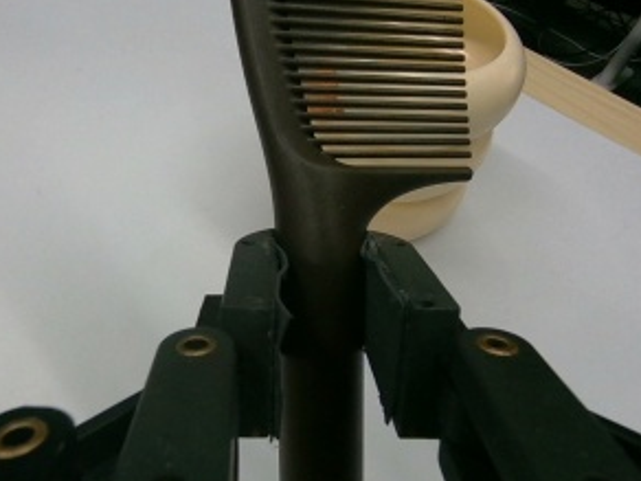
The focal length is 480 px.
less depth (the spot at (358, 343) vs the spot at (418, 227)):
The spot at (358, 343)
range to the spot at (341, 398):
9.3 cm
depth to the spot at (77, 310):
20.9 cm
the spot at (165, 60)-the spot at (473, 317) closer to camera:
The spot at (473, 317)
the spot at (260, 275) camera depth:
8.3 cm
